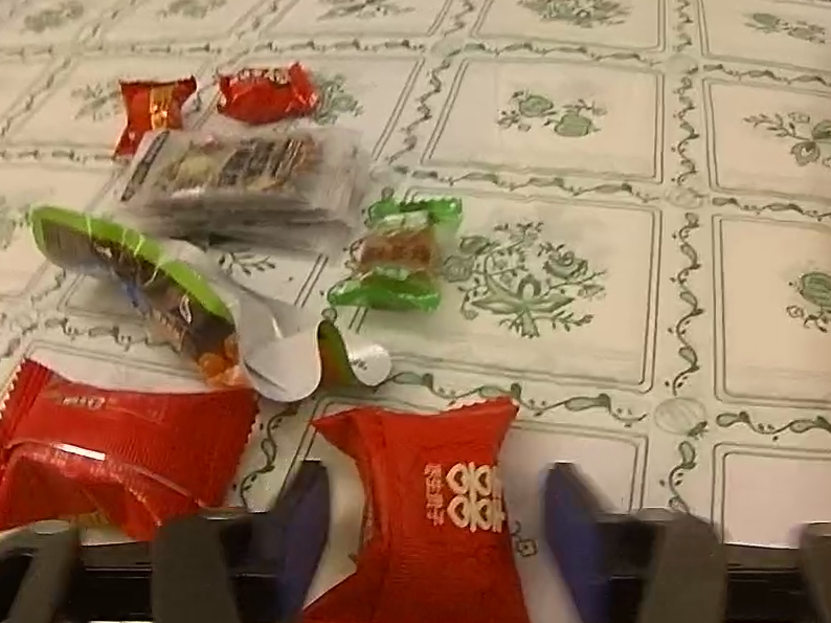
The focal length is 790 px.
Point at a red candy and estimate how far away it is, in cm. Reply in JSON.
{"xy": [254, 95], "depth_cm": 29.2}
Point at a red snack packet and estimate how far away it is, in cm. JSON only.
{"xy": [434, 596], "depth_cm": 14.4}
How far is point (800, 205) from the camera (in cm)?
23.6
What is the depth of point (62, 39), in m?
0.385
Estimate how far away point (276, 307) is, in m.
0.209
